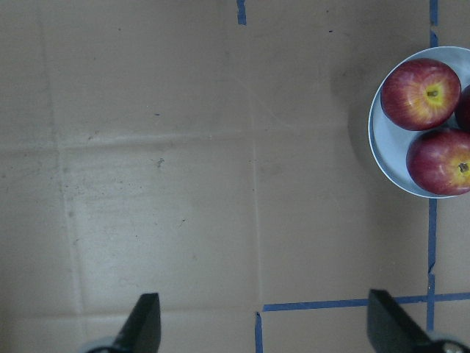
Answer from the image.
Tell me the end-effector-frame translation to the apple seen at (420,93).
Right by 17.9 cm / up by 12.5 cm / forward by 21.2 cm
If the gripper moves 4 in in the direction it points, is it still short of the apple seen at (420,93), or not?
Yes
